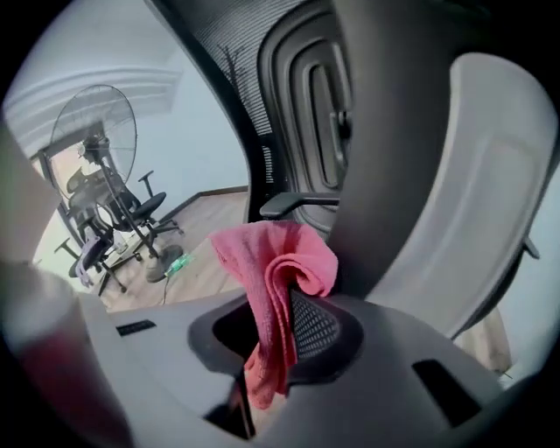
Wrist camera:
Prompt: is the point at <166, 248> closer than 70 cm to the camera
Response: No.

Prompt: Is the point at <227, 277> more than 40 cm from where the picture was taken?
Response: Yes.

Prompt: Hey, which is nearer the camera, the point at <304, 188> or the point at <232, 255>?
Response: The point at <232, 255>.

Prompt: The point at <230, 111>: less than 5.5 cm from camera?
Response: No.

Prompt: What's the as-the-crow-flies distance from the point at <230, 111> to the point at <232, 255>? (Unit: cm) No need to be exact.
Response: About 16 cm.

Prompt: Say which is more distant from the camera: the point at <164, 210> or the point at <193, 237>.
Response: The point at <164, 210>.

